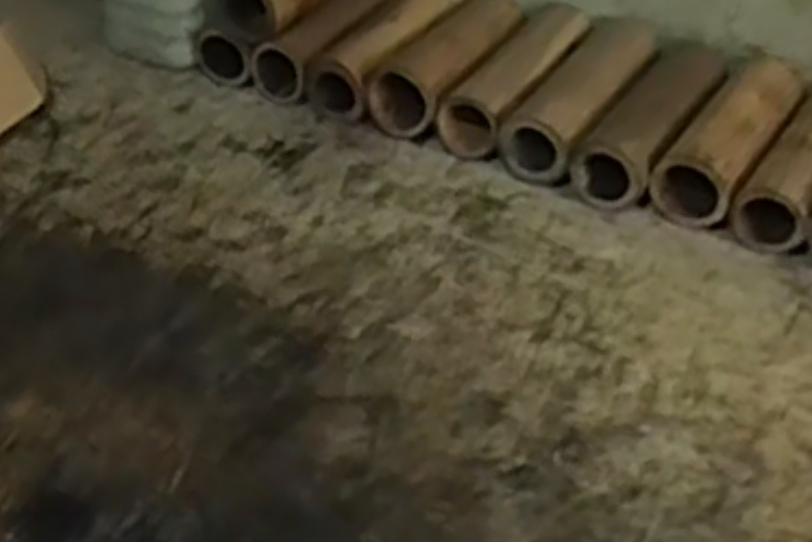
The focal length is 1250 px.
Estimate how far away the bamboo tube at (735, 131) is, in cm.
89.6
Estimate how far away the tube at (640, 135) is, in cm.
92.4
